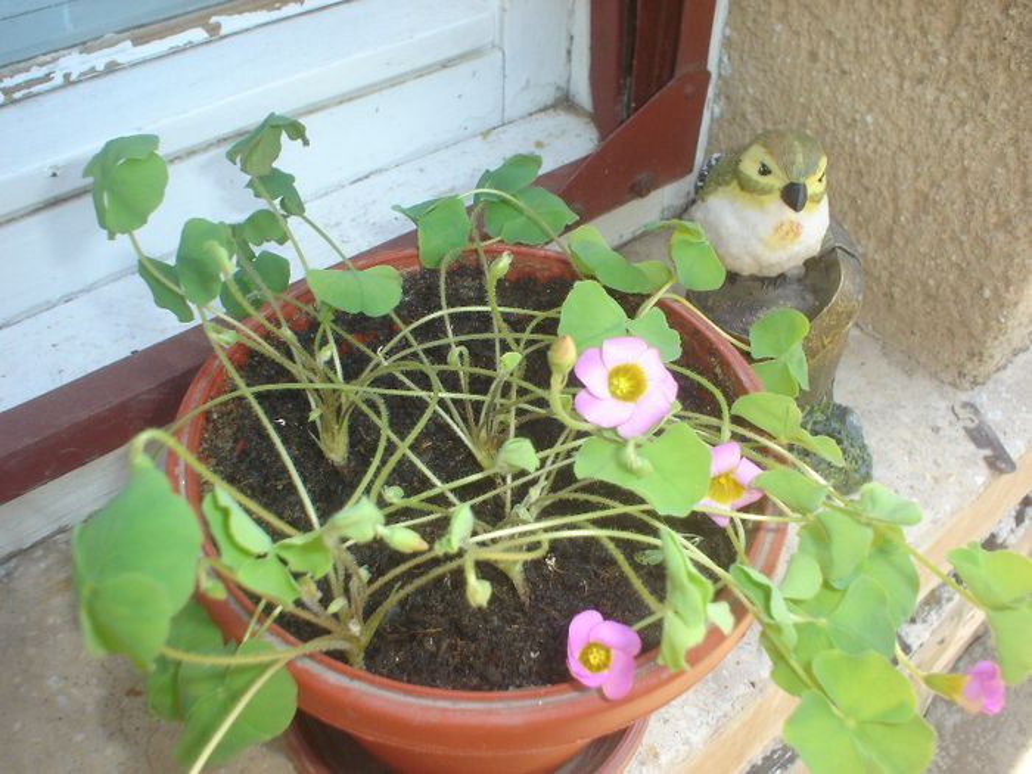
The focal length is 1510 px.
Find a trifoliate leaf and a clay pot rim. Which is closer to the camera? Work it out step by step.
Trifoliate leaf: at (133, 562), depth ≈ 43.8 cm
Clay pot rim: at (450, 696), depth ≈ 52.2 cm
Comparison: 43.8 < 52.2
Closer: trifoliate leaf
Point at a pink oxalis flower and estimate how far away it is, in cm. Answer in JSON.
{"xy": [624, 387], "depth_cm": 52.9}
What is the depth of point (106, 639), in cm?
43.4
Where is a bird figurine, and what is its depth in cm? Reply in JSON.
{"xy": [764, 204], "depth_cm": 71.0}
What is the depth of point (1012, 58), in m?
0.722
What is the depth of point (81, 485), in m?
0.735
